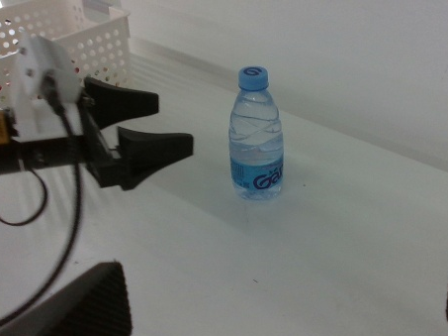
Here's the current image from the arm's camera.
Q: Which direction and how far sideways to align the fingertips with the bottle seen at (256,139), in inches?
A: Left: 1.0 inches
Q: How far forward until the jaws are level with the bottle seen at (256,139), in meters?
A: 0.394 meters
